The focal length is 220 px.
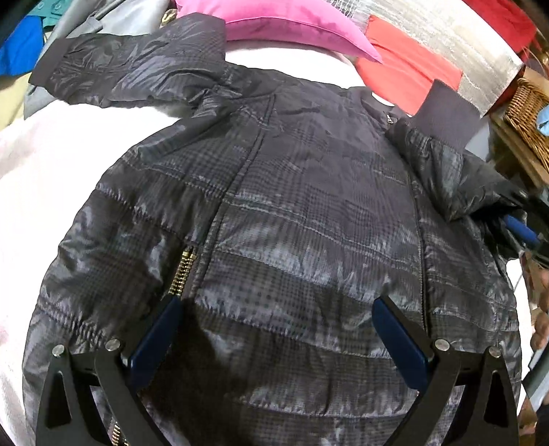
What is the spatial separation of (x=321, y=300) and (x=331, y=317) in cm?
1.1

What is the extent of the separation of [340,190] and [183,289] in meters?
0.133

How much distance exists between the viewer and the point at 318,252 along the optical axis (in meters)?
0.133

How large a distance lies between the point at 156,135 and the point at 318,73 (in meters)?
0.405

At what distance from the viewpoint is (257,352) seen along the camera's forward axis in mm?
94

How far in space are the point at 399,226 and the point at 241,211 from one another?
0.435ft

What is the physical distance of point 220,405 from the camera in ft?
0.244

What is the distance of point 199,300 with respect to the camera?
101 mm

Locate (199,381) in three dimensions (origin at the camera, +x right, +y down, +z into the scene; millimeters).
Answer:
(-35, 73, 79)

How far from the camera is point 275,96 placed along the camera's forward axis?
232 millimetres

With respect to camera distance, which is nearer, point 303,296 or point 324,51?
point 303,296

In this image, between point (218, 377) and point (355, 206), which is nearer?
point (218, 377)

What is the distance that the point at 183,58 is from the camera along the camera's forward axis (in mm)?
157

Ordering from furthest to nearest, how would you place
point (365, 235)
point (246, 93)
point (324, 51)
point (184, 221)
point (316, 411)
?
point (324, 51) → point (246, 93) → point (365, 235) → point (184, 221) → point (316, 411)

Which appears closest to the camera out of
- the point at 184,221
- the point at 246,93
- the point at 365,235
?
the point at 184,221

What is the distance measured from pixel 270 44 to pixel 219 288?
0.491m

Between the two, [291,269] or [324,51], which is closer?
[291,269]

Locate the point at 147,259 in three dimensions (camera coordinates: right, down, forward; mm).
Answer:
(-67, 18, 103)

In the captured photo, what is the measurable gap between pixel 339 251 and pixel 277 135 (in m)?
0.115

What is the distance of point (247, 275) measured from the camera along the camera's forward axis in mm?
114

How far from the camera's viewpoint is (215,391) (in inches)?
3.08

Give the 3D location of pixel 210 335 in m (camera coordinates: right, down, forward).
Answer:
(-0.031, 0.053, 0.093)

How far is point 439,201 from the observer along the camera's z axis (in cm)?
20.6
